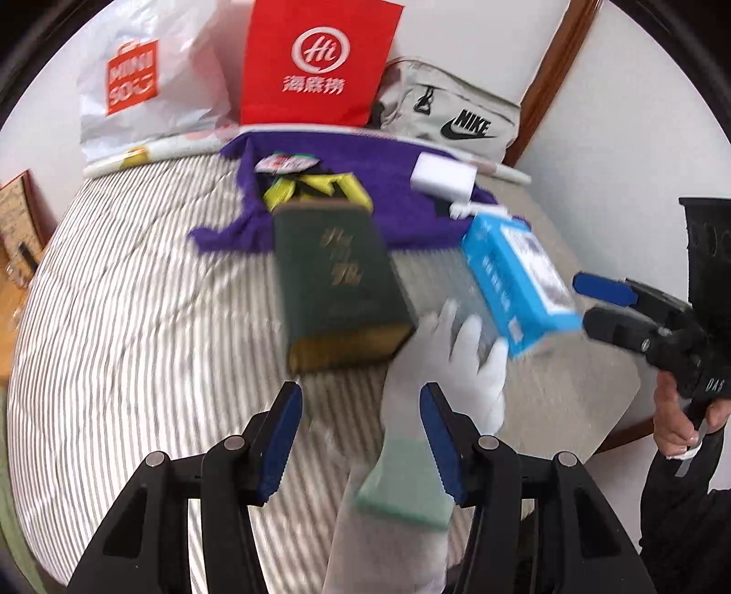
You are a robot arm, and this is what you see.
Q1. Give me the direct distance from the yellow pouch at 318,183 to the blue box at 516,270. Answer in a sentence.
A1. The distance is about 22.7 centimetres.

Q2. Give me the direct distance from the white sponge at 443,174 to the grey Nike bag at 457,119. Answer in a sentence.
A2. The distance is about 22.7 centimetres.

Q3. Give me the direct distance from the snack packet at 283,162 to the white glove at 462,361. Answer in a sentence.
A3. The distance is about 28.2 centimetres.

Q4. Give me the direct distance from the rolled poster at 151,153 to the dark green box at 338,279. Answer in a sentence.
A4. The distance is about 35.8 centimetres.

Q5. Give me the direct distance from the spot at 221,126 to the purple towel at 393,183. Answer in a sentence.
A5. The distance is about 28.9 centimetres.

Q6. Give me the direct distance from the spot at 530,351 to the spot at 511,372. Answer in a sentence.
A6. The distance is about 2.9 centimetres.

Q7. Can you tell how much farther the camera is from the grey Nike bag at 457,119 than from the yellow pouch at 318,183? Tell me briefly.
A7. Roughly 13.2 centimetres farther from the camera.

